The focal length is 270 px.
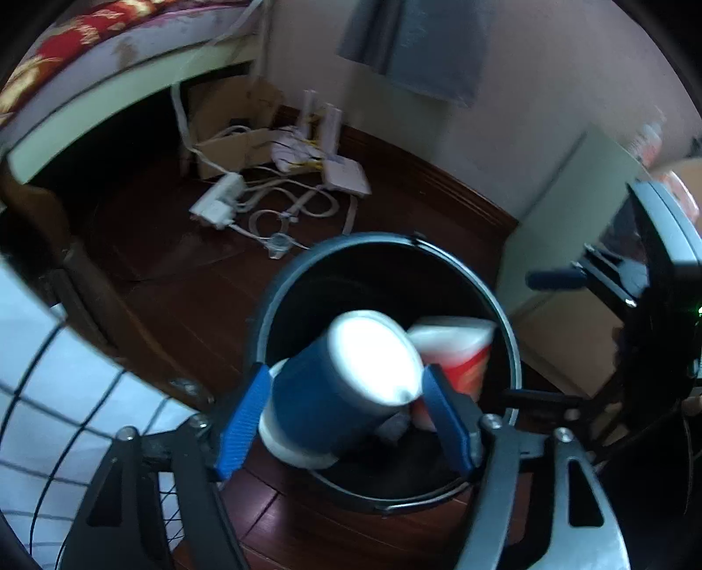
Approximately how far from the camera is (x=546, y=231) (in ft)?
1.452

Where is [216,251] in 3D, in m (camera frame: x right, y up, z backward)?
(-0.257, 0.097, -0.497)

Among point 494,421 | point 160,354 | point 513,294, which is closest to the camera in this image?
point 494,421

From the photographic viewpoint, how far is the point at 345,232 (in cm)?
57.4

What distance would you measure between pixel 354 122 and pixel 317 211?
359mm

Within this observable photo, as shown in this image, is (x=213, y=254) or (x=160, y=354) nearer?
(x=160, y=354)

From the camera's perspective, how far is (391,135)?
25.88 inches

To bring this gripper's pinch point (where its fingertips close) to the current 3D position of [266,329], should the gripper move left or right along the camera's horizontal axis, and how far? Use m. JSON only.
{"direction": "left", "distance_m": 0.057}

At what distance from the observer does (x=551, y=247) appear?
39.2cm

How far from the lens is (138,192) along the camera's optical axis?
542mm

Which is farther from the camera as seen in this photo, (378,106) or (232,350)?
(378,106)

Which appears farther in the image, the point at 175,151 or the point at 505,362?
the point at 175,151

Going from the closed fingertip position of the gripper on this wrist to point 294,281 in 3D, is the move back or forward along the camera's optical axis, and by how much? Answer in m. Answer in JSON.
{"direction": "forward", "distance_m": 0.088}

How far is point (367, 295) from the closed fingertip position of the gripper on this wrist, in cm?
19.9

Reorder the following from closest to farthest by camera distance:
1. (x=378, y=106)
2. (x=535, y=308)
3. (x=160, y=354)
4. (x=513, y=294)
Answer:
(x=160, y=354) < (x=535, y=308) < (x=513, y=294) < (x=378, y=106)

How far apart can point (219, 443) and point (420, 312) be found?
285 mm

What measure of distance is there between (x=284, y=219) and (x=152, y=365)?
400 millimetres

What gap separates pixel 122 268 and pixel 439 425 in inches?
25.01

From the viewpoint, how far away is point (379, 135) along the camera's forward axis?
679 millimetres

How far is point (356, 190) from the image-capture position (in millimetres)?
616

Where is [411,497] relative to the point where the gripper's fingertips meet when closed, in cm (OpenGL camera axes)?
(4.9, -10.6, -1.7)

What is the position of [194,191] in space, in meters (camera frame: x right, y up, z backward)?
(-0.378, 0.273, -0.567)

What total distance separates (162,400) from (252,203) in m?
0.538

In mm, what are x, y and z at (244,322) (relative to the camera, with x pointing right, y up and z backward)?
(-170, -41, -440)

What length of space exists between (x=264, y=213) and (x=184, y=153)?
0.321 meters

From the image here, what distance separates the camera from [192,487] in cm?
4.8

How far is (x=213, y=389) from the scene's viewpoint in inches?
14.86
